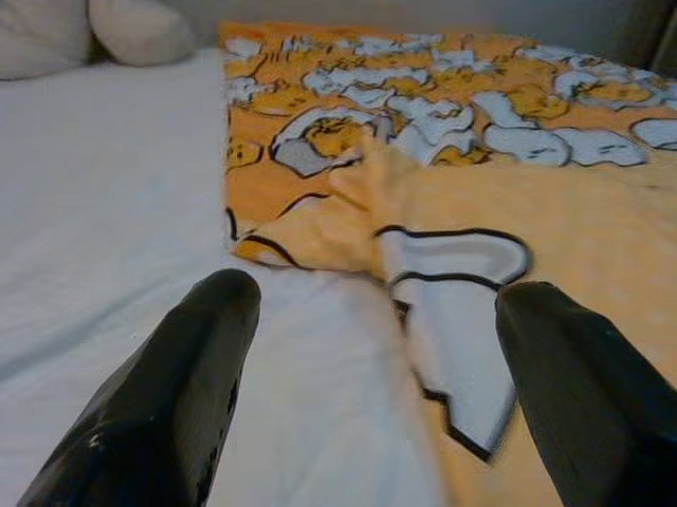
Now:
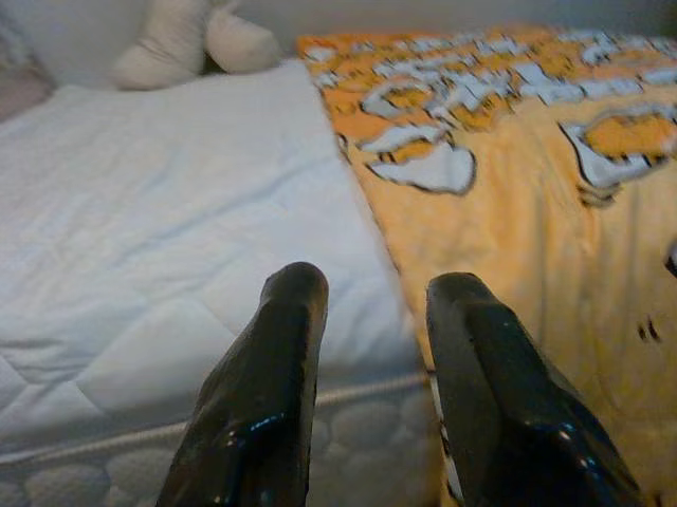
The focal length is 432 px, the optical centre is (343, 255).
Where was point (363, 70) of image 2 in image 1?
[290, 79]
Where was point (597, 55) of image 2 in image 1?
[571, 85]
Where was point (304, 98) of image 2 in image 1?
[205, 119]
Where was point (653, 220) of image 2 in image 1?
out of view
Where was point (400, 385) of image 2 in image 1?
out of view
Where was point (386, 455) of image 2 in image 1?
out of view
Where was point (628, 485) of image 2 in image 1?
on the gripper
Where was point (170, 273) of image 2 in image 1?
out of view
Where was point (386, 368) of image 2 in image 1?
out of view
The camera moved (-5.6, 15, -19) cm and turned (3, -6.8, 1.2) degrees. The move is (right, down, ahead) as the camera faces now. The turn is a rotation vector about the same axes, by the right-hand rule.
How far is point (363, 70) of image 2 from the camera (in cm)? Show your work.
Same point in image 1: (290, 79)
Lens distortion: small
Without the rotation = (290, 79) rotated by (-3, 6.8, -1.2) degrees = (339, 107)
Disparity in y = 107 − 70 = 37 px
Pixels from centre = 107 − 255 = -148 px
Depth = (focal length × move down − pixels from centre × move ahead) ÷ disparity = (432 × 15 − (-148) × (-19)) ÷ 37 = (6480 − 2812) ÷ 37 = 3668 ÷ 37 = 99.1 cm
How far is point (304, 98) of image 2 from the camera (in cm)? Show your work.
Same point in image 1: (205, 119)
Lens distortion: small
Without the rotation = (205, 119) rotated by (-3, 6.8, -1.2) degrees = (259, 149)
Disparity in y = 149 − 98 = 51 px
Pixels from centre = 149 − 255 = -106 px
Depth = (focal length × move down − pixels from centre × move ahead) ÷ disparity = (432 × 15 − (-106) × (-19)) ÷ 51 = (6480 − 2014) ÷ 51 = 4466 ÷ 51 = 87.6 cm
